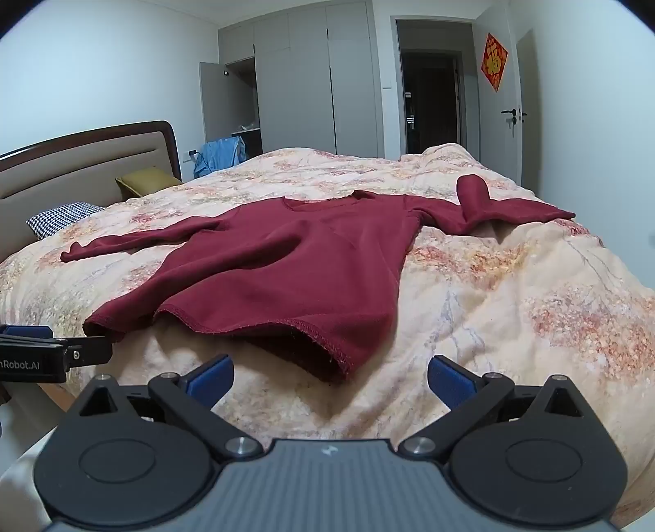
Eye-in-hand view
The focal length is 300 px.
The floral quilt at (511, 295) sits 0.286 metres from the camera.
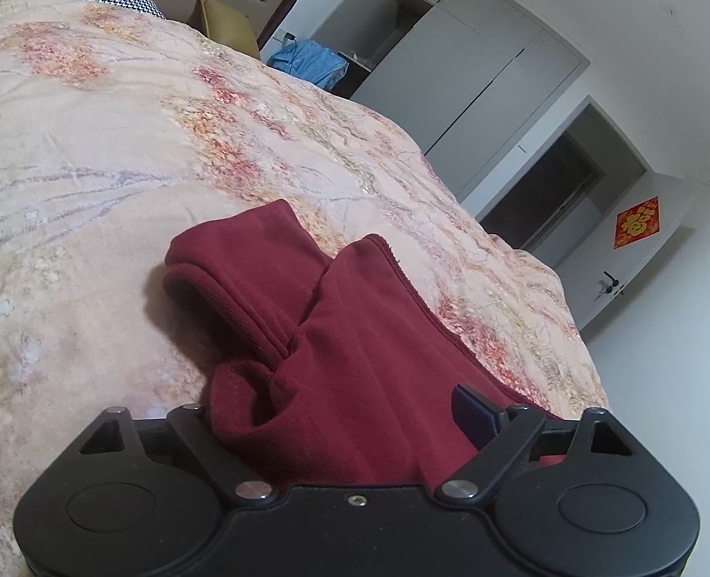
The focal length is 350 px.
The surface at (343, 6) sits 2.196 metres from the camera.
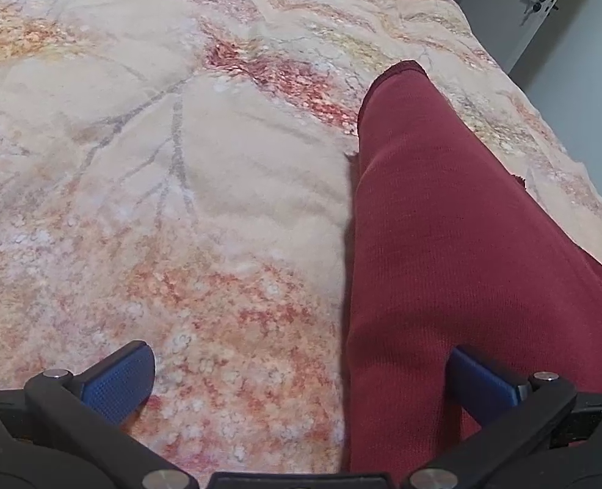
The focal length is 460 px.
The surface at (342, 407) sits 0.168 metres from the camera.
